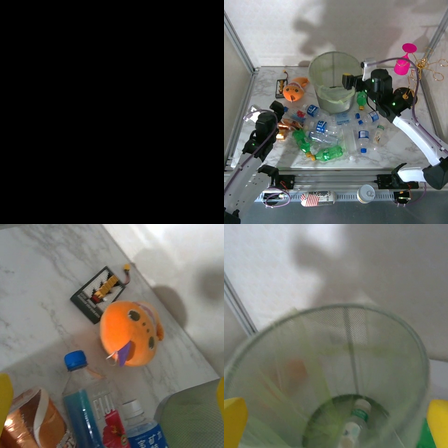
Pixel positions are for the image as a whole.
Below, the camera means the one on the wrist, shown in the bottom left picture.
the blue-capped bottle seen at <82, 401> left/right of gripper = left
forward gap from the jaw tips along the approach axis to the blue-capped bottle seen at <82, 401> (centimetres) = 10.4
